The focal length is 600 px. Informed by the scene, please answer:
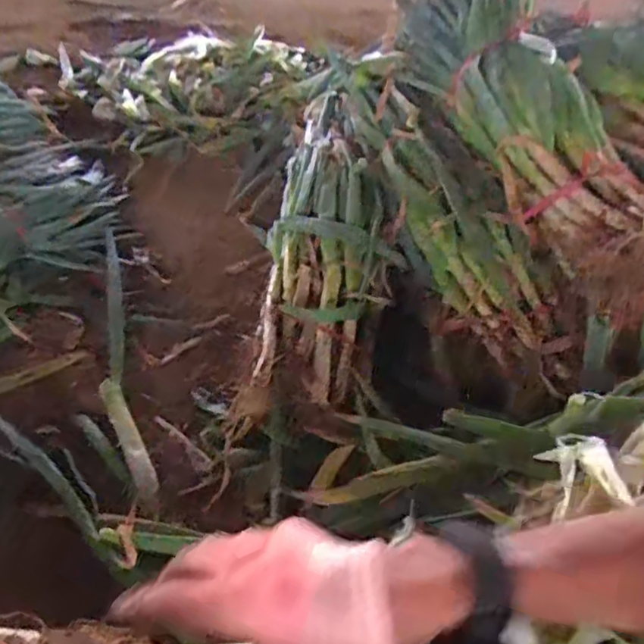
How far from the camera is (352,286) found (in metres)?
0.96

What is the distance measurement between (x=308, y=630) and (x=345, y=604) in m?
0.02

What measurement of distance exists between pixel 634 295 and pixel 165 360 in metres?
0.75

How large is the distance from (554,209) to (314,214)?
391 millimetres

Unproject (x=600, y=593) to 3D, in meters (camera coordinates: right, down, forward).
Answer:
(0.152, 0.148, 0.325)

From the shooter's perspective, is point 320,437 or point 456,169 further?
point 456,169

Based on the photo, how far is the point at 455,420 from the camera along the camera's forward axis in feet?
2.59

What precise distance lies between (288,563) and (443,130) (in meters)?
0.99

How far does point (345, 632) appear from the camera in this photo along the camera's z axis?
0.947ft

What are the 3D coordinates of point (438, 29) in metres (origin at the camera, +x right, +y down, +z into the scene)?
(0.228, -0.573, 1.170)

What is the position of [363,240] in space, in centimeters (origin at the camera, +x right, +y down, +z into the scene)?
(7.0, -13.8, 101.2)

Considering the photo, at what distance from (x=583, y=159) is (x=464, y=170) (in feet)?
0.68

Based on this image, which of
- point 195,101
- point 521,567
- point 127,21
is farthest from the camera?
point 127,21

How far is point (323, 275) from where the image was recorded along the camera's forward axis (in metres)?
0.97

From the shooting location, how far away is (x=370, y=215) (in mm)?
1054

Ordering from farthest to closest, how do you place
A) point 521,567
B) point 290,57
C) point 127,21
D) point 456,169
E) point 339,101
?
point 127,21
point 290,57
point 339,101
point 456,169
point 521,567

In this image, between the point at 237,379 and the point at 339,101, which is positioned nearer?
the point at 237,379

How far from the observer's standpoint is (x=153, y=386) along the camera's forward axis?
951 millimetres

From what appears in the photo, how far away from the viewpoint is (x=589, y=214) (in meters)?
0.92

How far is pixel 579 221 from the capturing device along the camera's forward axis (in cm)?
92.4

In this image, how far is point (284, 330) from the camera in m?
0.92

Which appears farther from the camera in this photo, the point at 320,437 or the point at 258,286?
the point at 258,286

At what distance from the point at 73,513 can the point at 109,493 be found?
51mm
